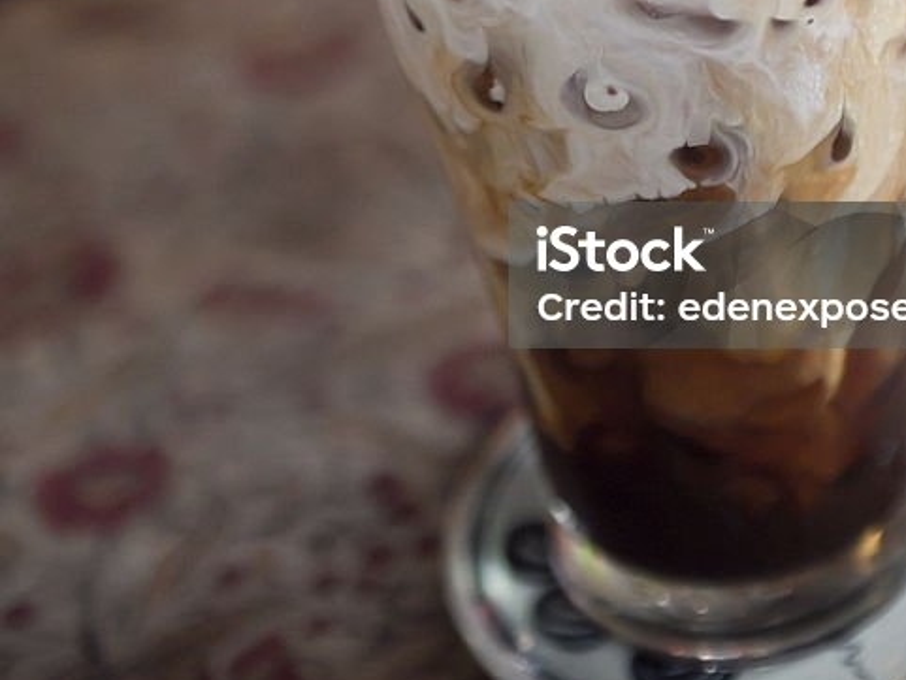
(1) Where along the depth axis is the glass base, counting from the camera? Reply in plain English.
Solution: 16.7 inches or so.
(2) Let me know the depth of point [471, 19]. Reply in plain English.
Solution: 15.1 inches from the camera.
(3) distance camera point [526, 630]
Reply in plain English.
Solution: Depth: 16.8 inches.
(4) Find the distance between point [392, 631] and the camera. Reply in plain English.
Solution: Around 17.0 inches.
